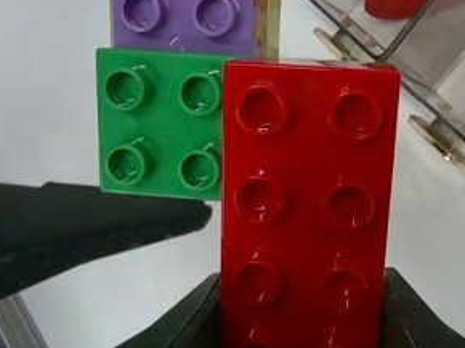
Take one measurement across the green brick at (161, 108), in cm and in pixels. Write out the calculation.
Real size ≈ 3.1 cm
Edge pixels: (155, 195), (165, 52)
Size in pixels = √((165 − 155)² + (195 − 52)²) = 143 px
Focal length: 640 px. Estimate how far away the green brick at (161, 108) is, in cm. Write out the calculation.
Distance = focal length × real size / size in pixels = 640 × 3.1 / 143 = 13.9 cm
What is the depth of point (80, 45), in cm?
53.2
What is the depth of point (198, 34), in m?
0.14
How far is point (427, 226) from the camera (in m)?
0.35
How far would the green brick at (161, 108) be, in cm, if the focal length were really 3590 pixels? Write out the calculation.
Distance = focal length × real size / size in pixels = 3590 × 3.1 / 143 = 77.8 cm
